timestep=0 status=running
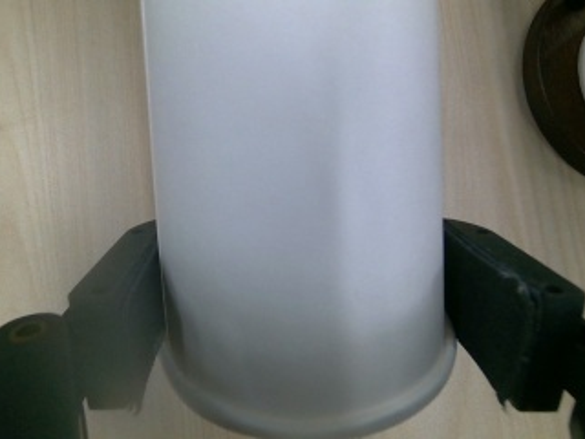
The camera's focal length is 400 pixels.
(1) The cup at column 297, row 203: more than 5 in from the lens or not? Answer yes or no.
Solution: no
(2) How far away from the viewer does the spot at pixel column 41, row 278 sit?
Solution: Its depth is about 6.4 in.
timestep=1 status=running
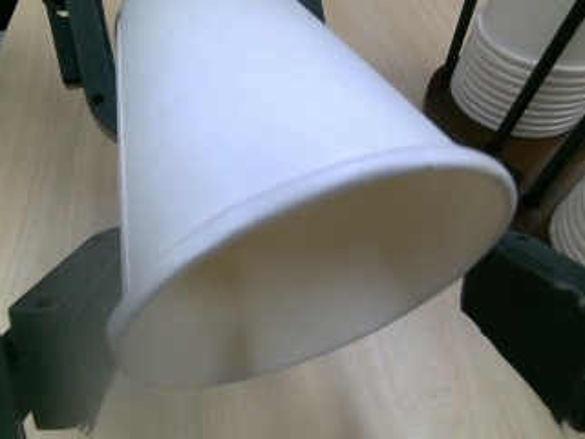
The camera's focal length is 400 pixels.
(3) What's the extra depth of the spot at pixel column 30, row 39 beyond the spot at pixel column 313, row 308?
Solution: Roughly 8.3 in farther from the camera.
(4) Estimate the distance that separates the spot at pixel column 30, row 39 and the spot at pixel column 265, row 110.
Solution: approx 14.1 in
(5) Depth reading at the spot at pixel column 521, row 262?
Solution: Close to 3.0 in.
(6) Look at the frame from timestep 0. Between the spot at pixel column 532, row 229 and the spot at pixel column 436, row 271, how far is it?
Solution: I'd say 4.8 in.
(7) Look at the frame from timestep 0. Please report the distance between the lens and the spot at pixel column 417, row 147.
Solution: I'd say 2.7 in.
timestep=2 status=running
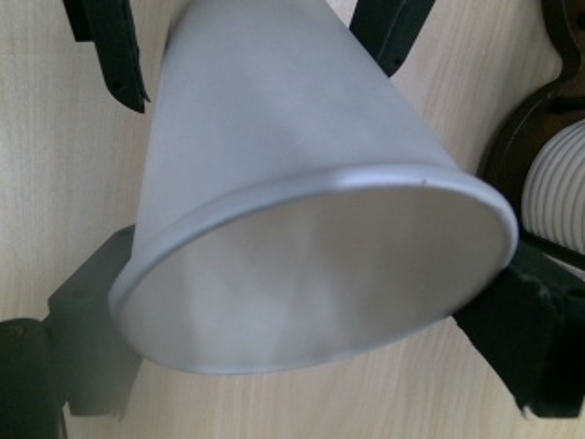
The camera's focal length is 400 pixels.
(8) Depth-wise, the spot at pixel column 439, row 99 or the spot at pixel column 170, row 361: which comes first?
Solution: The spot at pixel column 170, row 361 is closest.
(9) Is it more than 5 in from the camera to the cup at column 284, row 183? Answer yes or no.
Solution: no
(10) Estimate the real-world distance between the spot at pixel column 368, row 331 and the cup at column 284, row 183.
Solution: Just about 2.4 in.
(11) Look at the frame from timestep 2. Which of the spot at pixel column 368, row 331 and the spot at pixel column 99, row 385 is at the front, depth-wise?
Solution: The spot at pixel column 99, row 385 is closer to the camera.
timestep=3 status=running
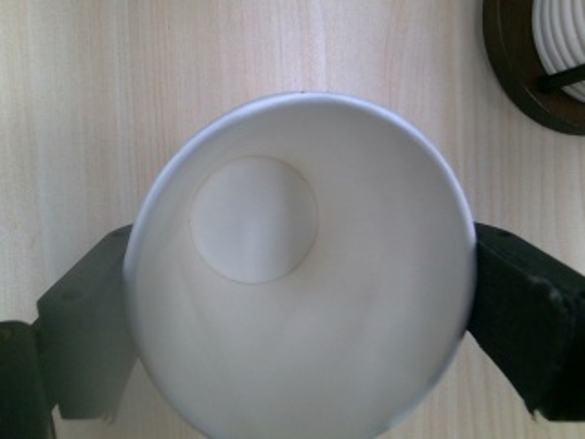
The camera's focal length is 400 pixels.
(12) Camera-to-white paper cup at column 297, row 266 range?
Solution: 6.4 in from the camera.
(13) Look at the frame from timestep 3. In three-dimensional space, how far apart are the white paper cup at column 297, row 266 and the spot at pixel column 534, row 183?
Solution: Somewhere around 4.8 in.
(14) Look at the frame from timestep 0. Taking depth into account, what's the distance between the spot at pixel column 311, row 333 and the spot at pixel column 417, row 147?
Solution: Straight line: 1.4 in.
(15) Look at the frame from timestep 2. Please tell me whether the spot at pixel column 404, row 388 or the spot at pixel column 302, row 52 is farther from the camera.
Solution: That's the spot at pixel column 404, row 388.
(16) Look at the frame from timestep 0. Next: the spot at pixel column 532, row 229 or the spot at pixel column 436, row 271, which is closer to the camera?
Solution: I'd say the spot at pixel column 436, row 271.
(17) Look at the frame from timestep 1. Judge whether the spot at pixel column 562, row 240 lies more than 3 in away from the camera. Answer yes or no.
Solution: yes
